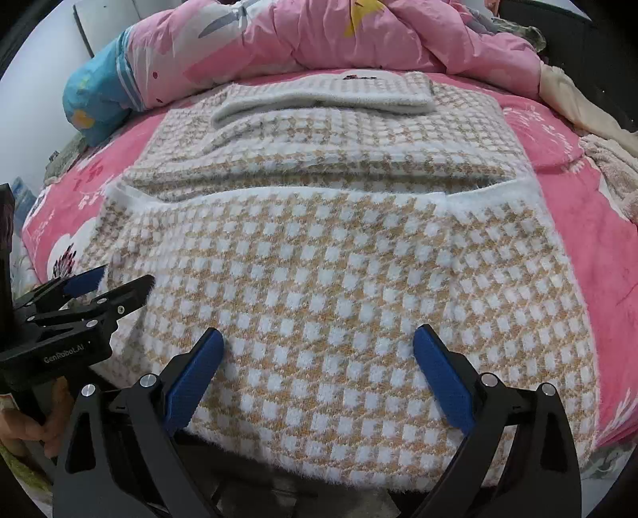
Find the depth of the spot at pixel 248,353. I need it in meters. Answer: 0.111 m
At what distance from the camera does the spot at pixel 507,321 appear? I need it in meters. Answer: 0.102 m
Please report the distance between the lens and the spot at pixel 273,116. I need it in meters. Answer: 0.169 m
